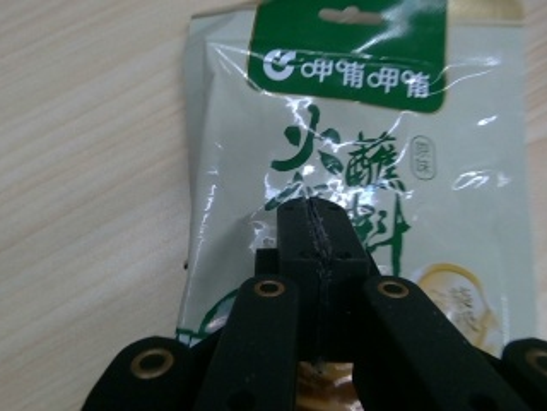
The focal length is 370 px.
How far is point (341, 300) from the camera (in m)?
0.078
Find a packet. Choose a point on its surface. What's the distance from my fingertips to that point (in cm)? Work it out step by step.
Where the fingertips would meet: pixel (306, 230), depth ≈ 11.4 cm
Packet: pixel (356, 108), depth ≈ 13.4 cm
Ahead = object depth − fingertip depth = 13.4 − 11.4 = 2.0 cm
Right of the fingertips ≈ 2.0 cm
Down from the fingertips ≈ -4.2 cm
Distance = √(ahead² + right² + down²) = √(2.0² + 2.0² + (-4.2)²) = 5.1 cm
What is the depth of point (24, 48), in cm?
16.5
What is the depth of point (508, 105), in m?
0.138
